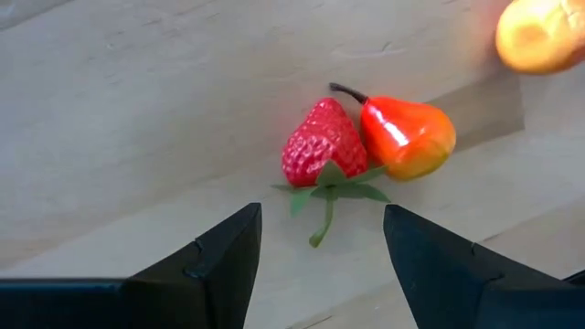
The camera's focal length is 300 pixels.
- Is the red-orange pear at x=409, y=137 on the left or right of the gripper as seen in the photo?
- From what I can see, right.
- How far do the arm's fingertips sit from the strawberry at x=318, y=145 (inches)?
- 1.1 inches in a straight line.
